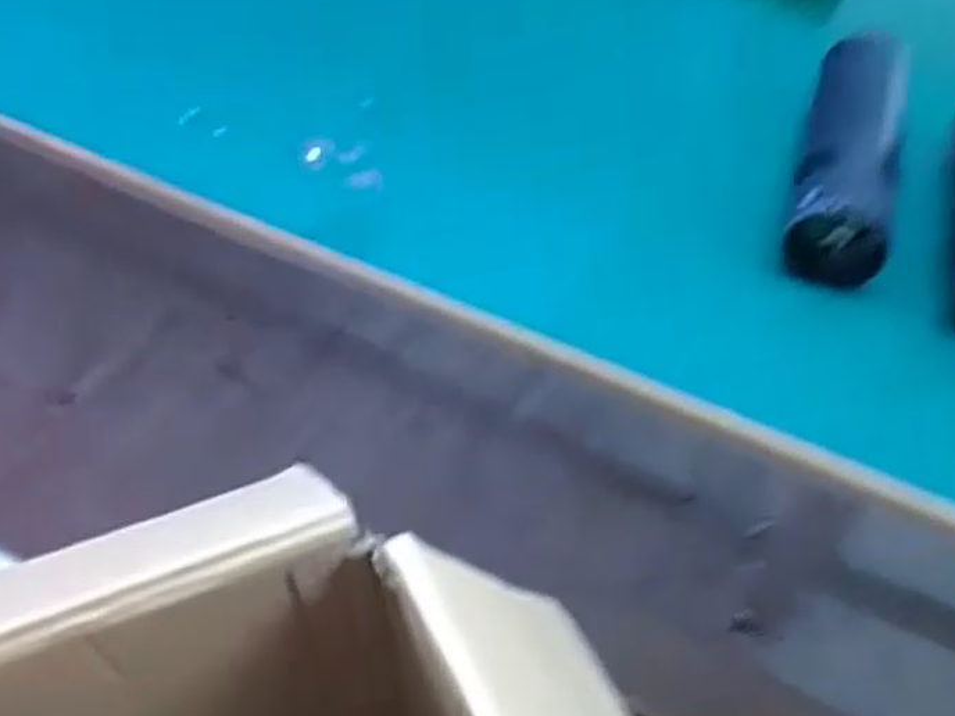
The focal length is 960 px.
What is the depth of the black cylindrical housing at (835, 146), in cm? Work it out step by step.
Edges: (865, 33), (828, 289)
Real size ≈ 14.9 cm
Apparent size = √((865 − 828)² + (289 − 33)²) = 259 px
Depth = focal length × real size / apparent size = 960 × 14.9 / 259 = 55.2 cm
